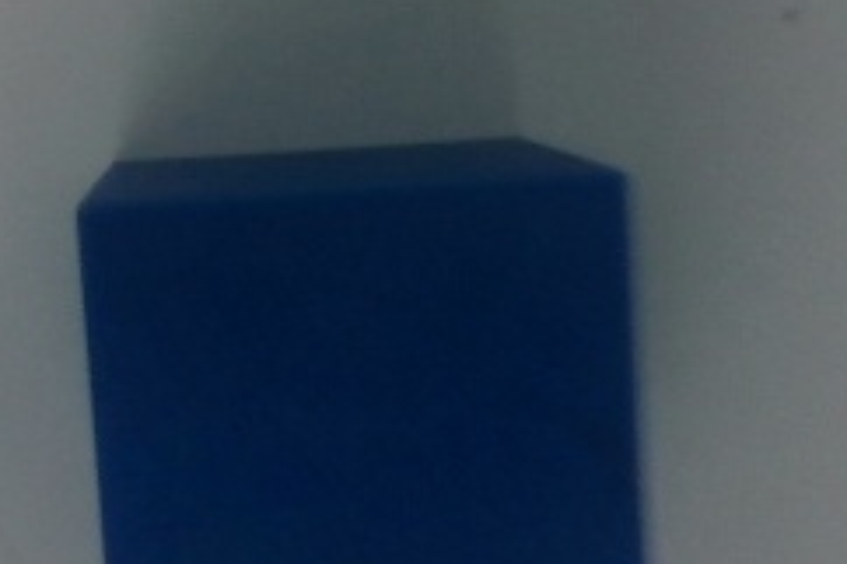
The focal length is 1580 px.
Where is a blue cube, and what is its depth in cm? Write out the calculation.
Pixel: (365, 446)
Opposite edges: (99, 460), (636, 419)
Size in pixels = √((636 - 99)² + (460 - 419)²) = 539 px
Physical size ≈ 5.0 cm
Distance from the camera = focal length · physical size / size in pixels = 1580 · 5.0 / 539 = 14.7 cm
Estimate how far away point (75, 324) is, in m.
0.19
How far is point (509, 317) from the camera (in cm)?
14.4
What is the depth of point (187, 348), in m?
0.14
